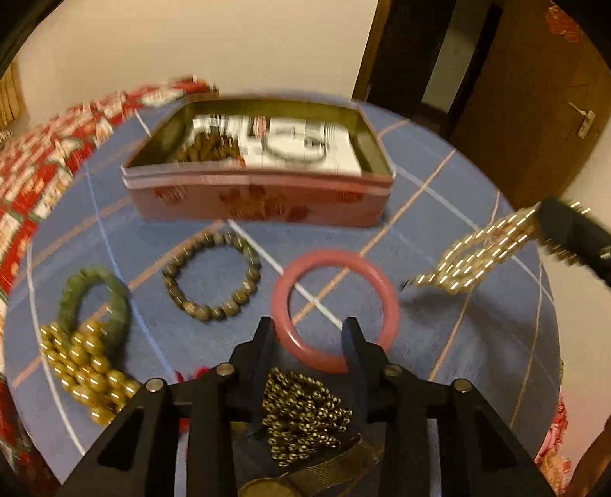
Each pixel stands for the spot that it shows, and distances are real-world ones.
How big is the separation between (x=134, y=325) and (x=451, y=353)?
205mm

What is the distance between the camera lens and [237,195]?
0.150m

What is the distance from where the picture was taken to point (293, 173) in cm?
14.2

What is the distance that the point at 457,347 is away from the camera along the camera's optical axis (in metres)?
0.131

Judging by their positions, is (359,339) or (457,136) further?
(457,136)

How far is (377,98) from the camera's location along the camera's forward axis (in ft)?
7.889

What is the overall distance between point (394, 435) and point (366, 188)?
137 mm

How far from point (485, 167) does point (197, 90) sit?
1.434 meters

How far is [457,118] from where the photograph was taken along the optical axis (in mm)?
2333

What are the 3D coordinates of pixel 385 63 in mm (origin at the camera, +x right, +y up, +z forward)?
(896, 2114, 2017)

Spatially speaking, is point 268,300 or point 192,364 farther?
point 268,300

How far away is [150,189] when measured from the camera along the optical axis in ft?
0.453

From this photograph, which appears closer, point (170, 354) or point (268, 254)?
point (170, 354)

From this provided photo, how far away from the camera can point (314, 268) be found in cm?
15.6

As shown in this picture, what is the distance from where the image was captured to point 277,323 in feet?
0.422

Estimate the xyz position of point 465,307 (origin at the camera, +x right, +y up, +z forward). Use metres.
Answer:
(0.123, -0.043, 0.151)

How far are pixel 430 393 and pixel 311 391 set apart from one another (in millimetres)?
63

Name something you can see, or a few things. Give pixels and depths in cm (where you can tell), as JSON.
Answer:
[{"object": "dark bead bracelet", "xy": [212, 275]}, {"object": "watch", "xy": [281, 487]}, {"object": "green bracelet", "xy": [96, 301]}, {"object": "pink tin", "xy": [261, 196], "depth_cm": 15.3}, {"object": "pink bangle", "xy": [336, 305]}]
